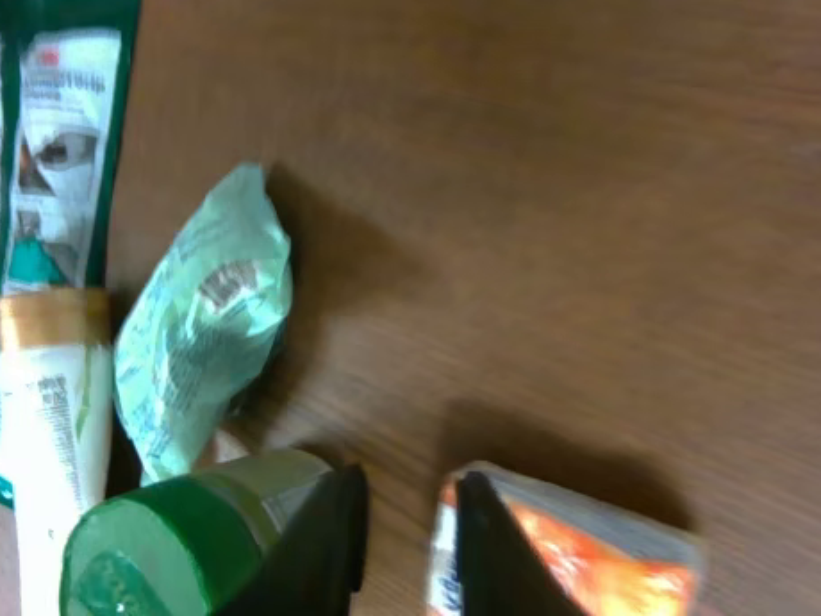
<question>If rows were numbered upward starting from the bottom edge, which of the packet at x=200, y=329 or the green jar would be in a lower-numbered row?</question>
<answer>the green jar</answer>
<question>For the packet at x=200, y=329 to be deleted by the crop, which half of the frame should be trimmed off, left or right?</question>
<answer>left</answer>
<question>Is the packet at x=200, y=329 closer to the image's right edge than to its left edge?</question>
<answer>no</answer>
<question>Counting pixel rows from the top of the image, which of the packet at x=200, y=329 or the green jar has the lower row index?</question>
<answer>the packet</answer>
